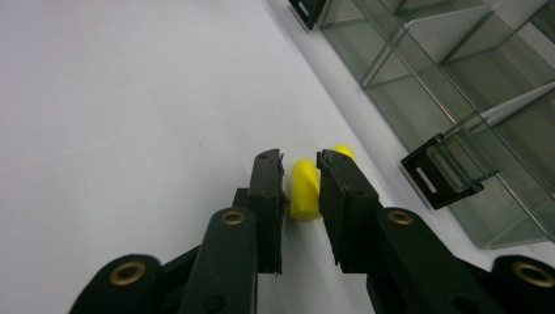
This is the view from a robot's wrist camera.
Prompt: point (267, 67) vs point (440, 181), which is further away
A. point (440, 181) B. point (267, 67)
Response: B

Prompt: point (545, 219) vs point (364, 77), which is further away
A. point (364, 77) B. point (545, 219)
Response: A

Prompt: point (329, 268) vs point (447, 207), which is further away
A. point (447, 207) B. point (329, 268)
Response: A

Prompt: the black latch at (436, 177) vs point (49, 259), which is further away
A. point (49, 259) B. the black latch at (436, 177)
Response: B

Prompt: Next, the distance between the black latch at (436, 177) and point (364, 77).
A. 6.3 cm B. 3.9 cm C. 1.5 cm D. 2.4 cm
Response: A

